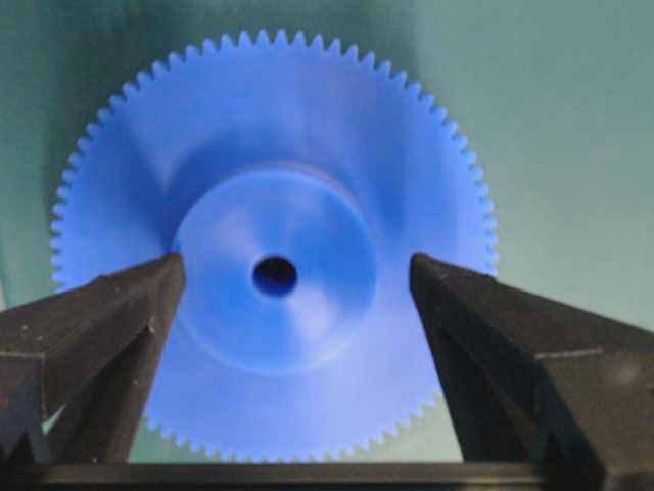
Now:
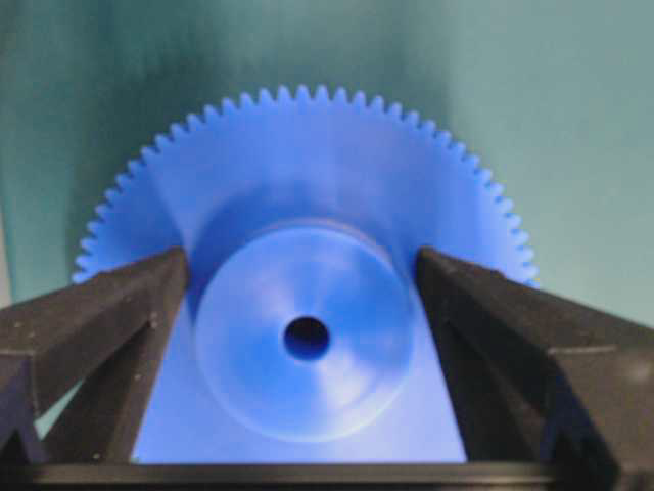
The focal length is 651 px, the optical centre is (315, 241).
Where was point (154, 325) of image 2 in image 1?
moved
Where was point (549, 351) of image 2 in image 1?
on the gripper
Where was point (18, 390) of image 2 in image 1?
on the gripper
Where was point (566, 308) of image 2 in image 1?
on the gripper
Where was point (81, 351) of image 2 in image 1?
on the gripper
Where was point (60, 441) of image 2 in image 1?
on the gripper
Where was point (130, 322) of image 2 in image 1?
on the gripper
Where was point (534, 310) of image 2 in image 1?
on the gripper
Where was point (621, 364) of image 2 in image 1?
on the gripper
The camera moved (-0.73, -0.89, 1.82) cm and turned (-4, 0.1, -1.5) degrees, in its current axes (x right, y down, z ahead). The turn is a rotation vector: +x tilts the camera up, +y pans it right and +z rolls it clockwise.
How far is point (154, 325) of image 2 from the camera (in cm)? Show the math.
Same point in image 1: it moved, so can't triangulate
Depth ≈ 14.8 cm
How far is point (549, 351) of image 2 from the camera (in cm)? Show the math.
Same point in image 1: it moves with the camera, so can't triangulate
Depth ≈ 10.0 cm
